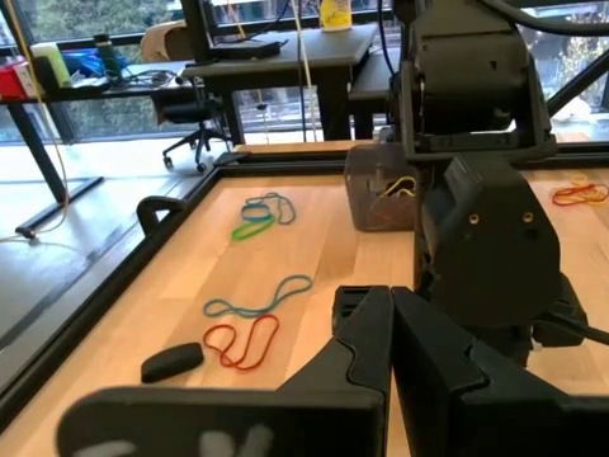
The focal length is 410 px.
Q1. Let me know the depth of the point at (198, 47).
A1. 4 feet

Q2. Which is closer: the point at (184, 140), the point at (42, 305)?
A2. the point at (42, 305)

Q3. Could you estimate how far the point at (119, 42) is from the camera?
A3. 11 feet

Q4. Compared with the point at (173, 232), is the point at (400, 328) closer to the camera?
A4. yep

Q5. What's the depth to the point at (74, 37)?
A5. 11 feet

